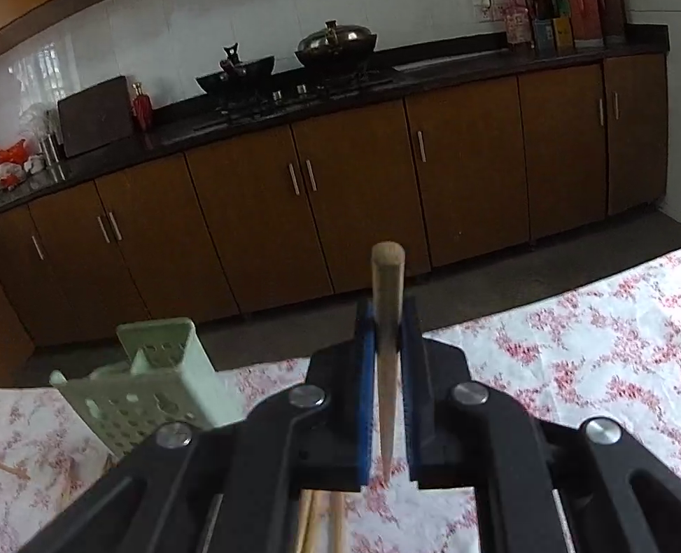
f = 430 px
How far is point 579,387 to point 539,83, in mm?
They're about 1263 mm apart.

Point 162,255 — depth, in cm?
It's about 147.5 cm away.

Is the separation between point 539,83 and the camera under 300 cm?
yes

